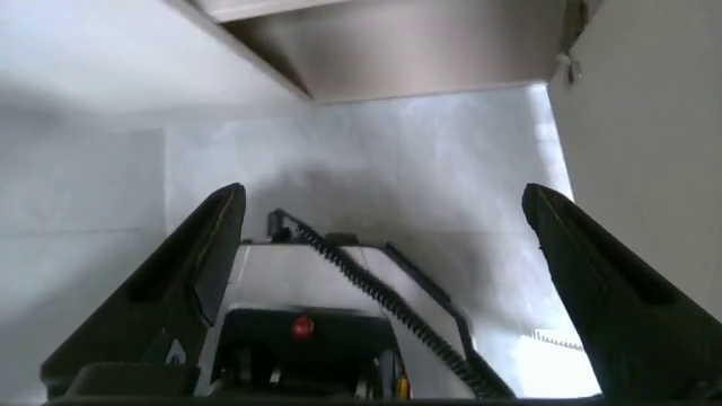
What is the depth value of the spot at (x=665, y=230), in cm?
The camera sees the spot at (x=665, y=230) at a depth of 32.3 centimeters.
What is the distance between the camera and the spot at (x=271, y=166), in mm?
Measured from the camera, the spot at (x=271, y=166) is 809 millimeters away.
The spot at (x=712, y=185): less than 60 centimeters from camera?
yep
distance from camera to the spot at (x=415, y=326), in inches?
The distance between the lens and the spot at (x=415, y=326) is 18.8 inches.
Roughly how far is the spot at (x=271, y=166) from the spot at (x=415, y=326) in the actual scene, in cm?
The spot at (x=271, y=166) and the spot at (x=415, y=326) are 48.8 centimeters apart.
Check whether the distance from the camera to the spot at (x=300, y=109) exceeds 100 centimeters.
nope
